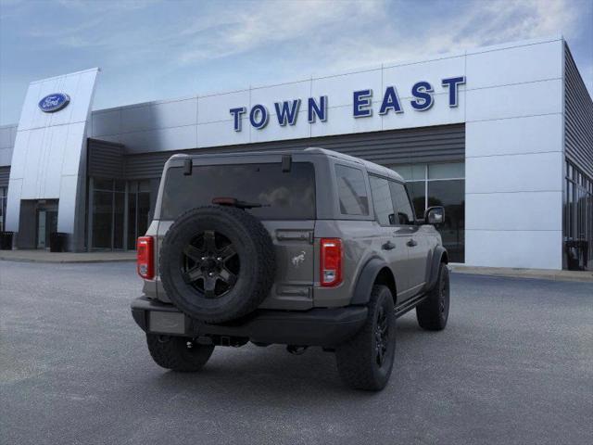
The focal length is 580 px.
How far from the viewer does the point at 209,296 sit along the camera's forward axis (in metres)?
4.34

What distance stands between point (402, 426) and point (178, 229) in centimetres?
216

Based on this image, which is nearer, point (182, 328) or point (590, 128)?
point (182, 328)

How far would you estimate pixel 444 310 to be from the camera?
7.67 metres

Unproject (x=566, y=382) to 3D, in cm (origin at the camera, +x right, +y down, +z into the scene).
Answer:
(237, 140, 508)

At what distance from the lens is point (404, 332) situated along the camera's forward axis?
741 centimetres

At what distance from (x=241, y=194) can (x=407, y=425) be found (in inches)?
86.3

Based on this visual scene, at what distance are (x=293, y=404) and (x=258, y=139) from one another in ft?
62.8

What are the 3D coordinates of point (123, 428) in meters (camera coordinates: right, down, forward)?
(-1.17, 1.39, 3.91)

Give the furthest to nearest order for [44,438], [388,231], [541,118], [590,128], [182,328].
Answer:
1. [590,128]
2. [541,118]
3. [388,231]
4. [182,328]
5. [44,438]

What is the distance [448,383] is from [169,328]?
2435 mm

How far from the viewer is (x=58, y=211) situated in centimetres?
2597

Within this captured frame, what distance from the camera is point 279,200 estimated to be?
465 centimetres

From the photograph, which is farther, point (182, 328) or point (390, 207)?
point (390, 207)

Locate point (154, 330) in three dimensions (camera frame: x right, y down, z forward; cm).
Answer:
(-115, 88, 470)

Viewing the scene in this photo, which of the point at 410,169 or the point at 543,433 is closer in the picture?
the point at 543,433

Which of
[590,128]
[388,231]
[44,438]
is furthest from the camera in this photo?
[590,128]

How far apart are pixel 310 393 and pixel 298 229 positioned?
1382 millimetres

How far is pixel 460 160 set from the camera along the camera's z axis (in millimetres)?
19188

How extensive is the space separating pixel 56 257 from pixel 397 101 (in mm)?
13714

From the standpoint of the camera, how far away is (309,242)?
4.40 metres

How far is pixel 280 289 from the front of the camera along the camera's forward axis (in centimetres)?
444

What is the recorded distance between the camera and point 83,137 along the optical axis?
25.3 m
